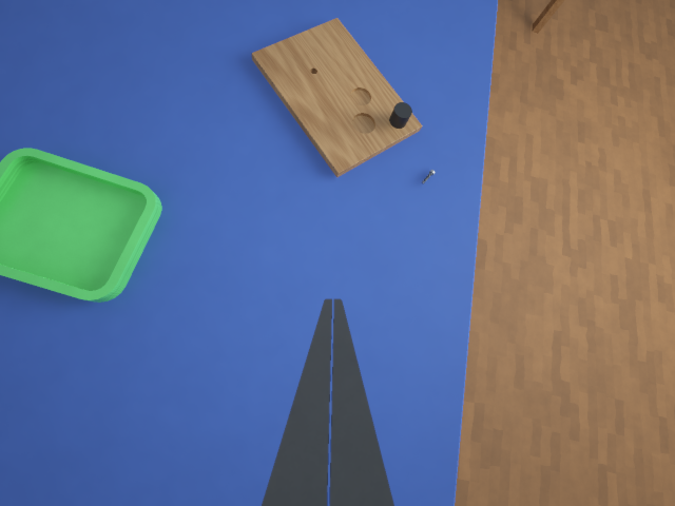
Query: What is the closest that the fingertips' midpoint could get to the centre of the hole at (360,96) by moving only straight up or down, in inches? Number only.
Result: 9.8
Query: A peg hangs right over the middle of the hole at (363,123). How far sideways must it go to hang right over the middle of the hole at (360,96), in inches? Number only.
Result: 1.3
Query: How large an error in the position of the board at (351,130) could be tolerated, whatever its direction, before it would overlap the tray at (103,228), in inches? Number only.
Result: 6.2
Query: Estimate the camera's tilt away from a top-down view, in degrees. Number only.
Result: 17
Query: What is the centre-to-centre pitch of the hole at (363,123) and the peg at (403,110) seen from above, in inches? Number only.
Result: 1.5
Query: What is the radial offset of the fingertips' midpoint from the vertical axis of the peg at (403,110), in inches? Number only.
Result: 9.2
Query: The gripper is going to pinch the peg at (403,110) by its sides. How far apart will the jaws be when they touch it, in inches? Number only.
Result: 0.8
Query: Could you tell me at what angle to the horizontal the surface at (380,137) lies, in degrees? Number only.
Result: 0
